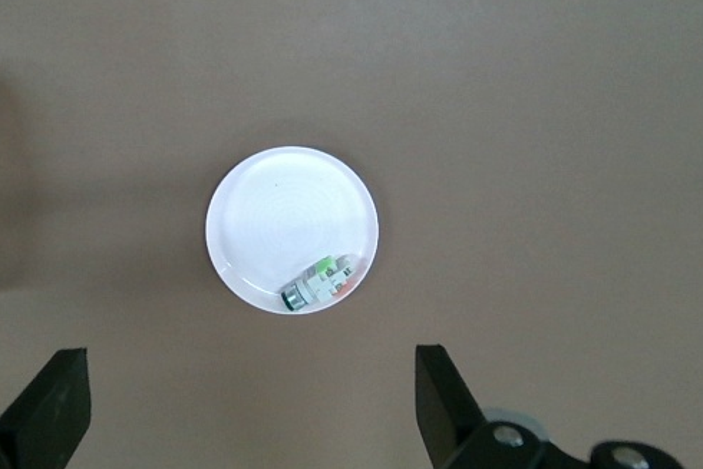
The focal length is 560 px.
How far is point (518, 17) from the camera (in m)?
0.578
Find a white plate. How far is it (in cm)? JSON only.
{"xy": [290, 207], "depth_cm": 60.6}
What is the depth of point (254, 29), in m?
0.585
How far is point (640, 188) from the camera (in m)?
0.597
